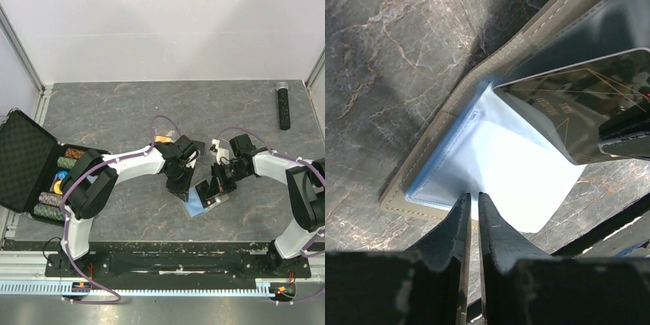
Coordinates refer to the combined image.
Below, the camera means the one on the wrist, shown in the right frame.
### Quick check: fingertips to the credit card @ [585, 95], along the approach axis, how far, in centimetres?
1 cm

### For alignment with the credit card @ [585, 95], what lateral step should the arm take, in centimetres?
4 cm right

